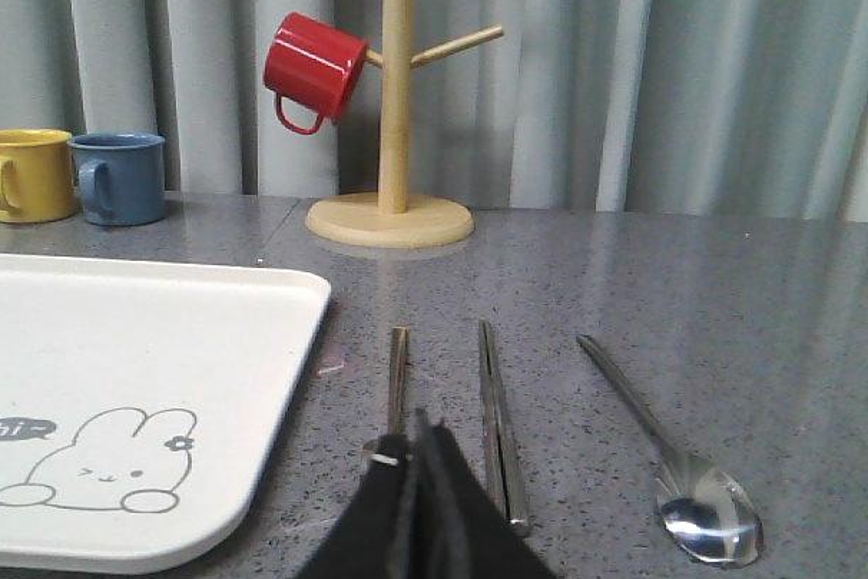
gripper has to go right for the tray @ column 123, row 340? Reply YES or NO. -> NO
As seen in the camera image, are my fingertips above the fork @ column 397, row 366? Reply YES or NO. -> NO
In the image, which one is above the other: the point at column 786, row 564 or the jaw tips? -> the jaw tips
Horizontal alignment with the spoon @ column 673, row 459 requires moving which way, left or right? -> right
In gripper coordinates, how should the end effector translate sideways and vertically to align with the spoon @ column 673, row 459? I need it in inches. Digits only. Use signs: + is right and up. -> 4.3, -4.0
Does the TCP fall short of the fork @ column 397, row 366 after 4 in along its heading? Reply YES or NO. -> YES
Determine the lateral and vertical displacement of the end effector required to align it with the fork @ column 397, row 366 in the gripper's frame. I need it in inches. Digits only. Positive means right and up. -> -0.4, -3.8
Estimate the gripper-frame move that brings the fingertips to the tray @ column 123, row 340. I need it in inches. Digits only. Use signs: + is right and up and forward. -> -6.2, -3.5, 10.0
